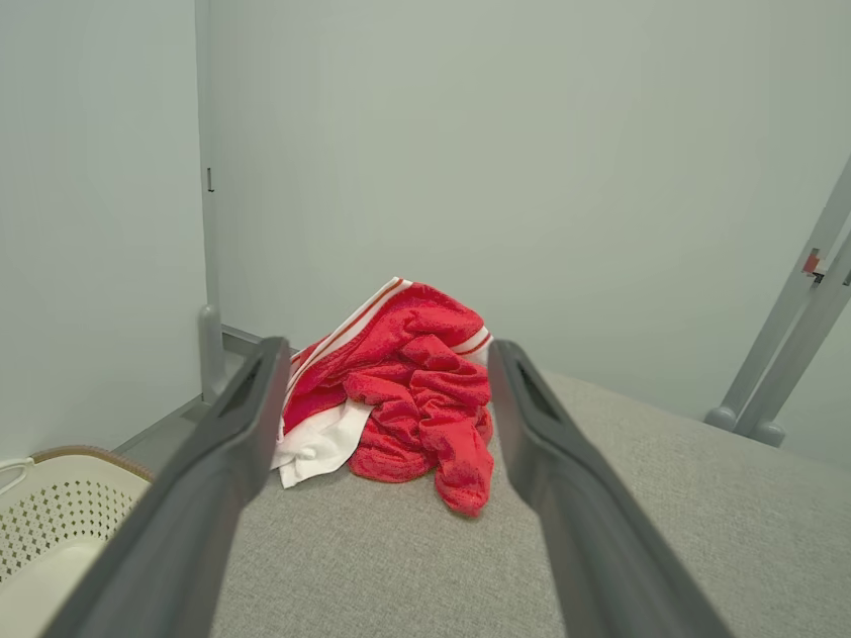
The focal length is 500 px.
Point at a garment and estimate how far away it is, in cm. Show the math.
Pixel: (388, 383)
Endpoints: (380, 479), (413, 282)
Size in pixels = √((413 − 380)² + (479 − 282)²) = 200 px
Real size ≈ 15.2 cm
Depth = focal length × real size ÷ size in pixels = 500 × 15.2 ÷ 200 = 38.0 cm
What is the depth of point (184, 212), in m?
0.70
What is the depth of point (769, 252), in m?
0.66
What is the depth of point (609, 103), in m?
0.67
